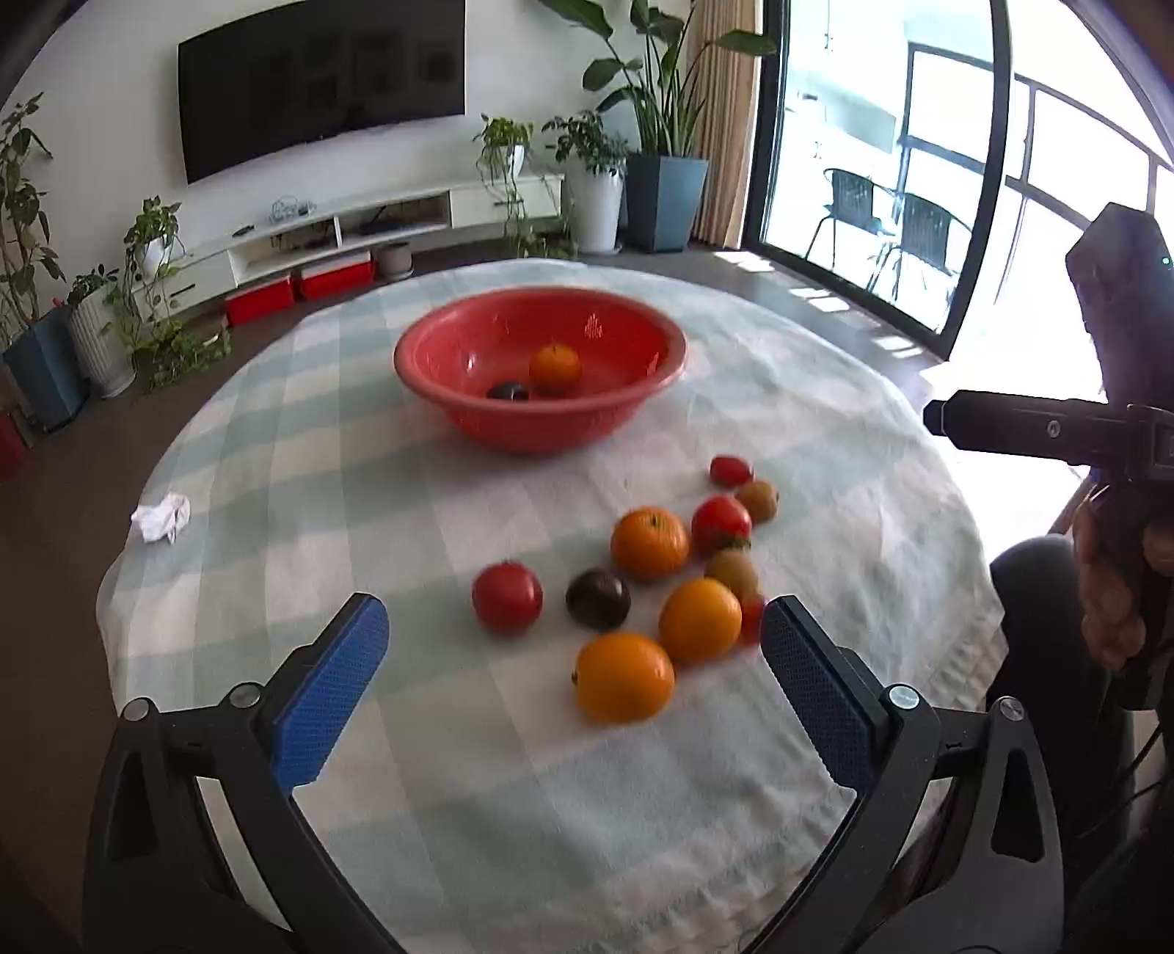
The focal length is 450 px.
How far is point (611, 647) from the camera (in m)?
0.167
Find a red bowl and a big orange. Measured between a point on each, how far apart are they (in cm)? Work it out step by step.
Red bowl: pixel (478, 343), depth ~ 36.1 cm
Big orange: pixel (698, 627), depth ~ 18.3 cm
Gap across the image ~ 21.9 cm
Depth gap = 36.1 - 18.3 = 17.8 cm
Distance = sqrt(gap across the image**2 + depth gap**2) = sqrt(21.9**2 + 17.8**2) = 28.2 cm
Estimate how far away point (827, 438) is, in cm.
32.0
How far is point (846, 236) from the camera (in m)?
1.977
